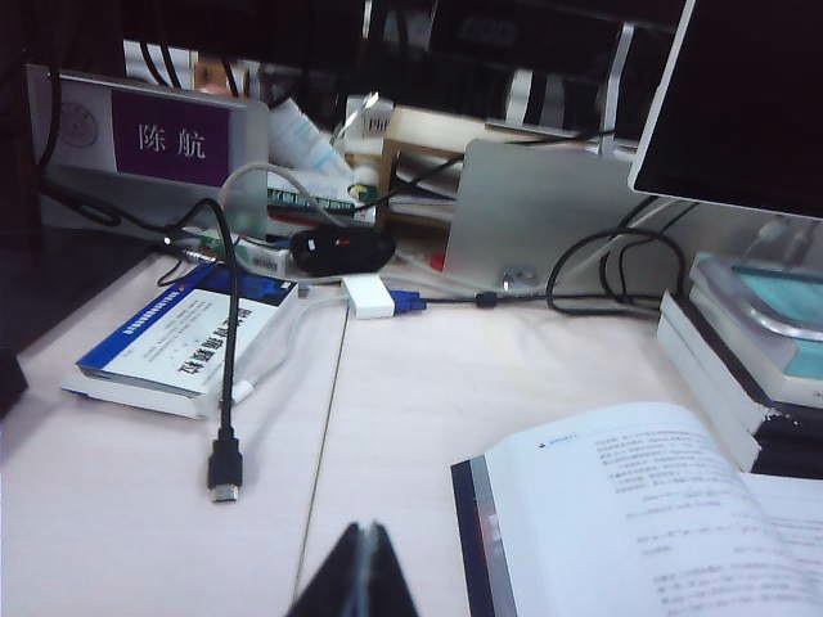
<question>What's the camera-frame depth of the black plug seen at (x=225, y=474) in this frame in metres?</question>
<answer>0.349 m, roughly.</answer>
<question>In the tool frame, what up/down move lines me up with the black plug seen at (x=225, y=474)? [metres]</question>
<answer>It's 0.176 m down in the gripper's frame.</answer>
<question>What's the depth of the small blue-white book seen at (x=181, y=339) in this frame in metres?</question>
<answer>0.439 m, roughly.</answer>
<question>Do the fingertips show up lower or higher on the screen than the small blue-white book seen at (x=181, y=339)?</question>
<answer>In the photo, the fingertips appear lower than the small blue-white book seen at (x=181, y=339).</answer>
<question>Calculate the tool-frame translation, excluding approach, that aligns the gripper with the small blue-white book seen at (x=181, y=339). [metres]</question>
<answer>It's 0.174 m left and 0.153 m down.</answer>
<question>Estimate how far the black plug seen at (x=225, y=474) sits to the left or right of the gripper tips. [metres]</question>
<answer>Around 0.110 m left.</answer>
